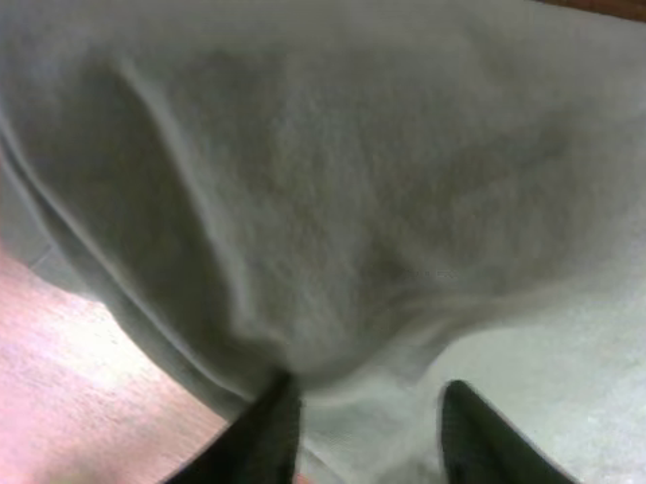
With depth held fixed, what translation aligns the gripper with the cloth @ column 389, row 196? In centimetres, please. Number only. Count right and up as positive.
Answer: [+0.9, +0.1]
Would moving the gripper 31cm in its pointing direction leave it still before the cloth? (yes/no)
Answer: no
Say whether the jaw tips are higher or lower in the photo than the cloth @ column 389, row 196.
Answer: lower
